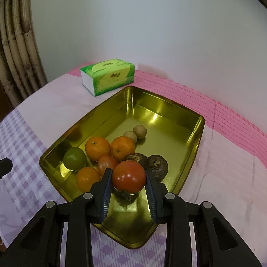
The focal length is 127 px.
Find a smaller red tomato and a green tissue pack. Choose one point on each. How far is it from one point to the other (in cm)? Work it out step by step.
Smaller red tomato: at (106, 163), depth ≈ 17.1 cm
Green tissue pack: at (108, 75), depth ≈ 29.5 cm
Gap in the image plane ≈ 19.7 cm
Depth gap = 29.5 - 17.1 = 12.4 cm
Distance = √(gap in the image plane² + depth gap²) = √(19.7² + 12.4²) = 23.3 cm
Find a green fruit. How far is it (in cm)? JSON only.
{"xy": [74, 158], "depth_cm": 17.3}
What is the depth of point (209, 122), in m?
0.268
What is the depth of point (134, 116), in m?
0.267
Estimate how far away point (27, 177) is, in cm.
17.7
